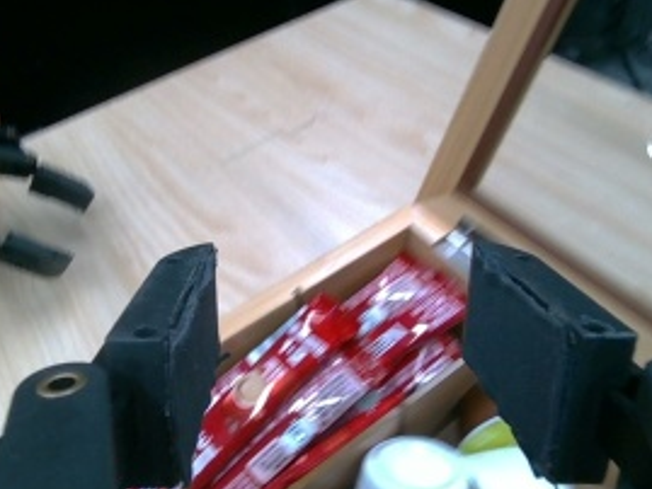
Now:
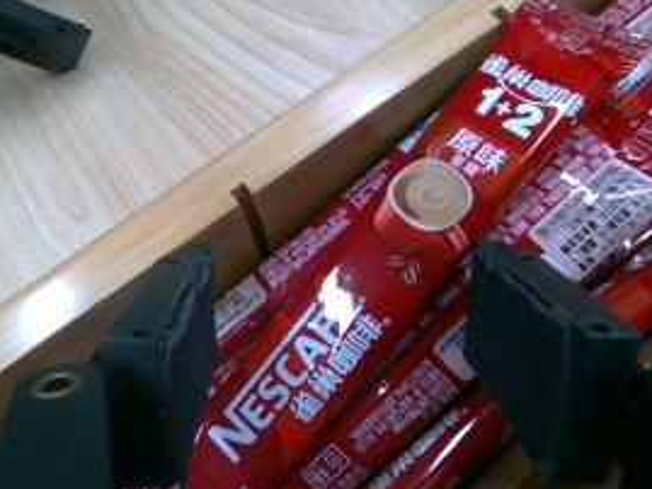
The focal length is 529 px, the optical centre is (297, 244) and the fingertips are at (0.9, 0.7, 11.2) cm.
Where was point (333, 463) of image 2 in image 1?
out of view
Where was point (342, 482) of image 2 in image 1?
out of view
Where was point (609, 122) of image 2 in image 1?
[350, 350]
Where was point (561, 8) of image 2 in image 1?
[328, 296]
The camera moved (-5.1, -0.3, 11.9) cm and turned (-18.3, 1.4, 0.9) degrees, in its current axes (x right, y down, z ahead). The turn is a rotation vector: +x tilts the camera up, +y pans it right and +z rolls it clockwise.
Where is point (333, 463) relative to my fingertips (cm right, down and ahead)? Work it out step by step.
Match in image 1: out of view, so can't triangulate
Estimated depth ≈ 10.3 cm
Right of the camera = (x - centre x) * depth / focal length = (333 - 297) * 10.3 / 529 = 0.7 cm
Down from the camera = (y - centre y) * depth / focal length = (463 - 244) * 10.3 / 529 = 4.3 cm
From the fingertips = (right, down, depth) - fingertips = (0.7, 4.3, 10.3) - (0.9, 0.7, 11.2) = (-0.2, 3.6, -0.9) cm
Between the fingers? no
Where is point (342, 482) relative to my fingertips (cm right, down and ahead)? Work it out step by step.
Match in image 1: out of view, so can't triangulate
Estimated depth ≈ 10.2 cm
Right of the camera = (x - centre x) * depth / focal length = (342 - 297) * 10.2 / 529 = 0.9 cm
Down from the camera = (y - centre y) * depth / focal length = (482 - 244) * 10.2 / 529 = 4.6 cm
From the fingertips = (right, down, depth) - fingertips = (0.9, 4.6, 10.2) - (0.9, 0.7, 11.2) = (0.0, 3.9, -1.0) cm
Between the fingers? no
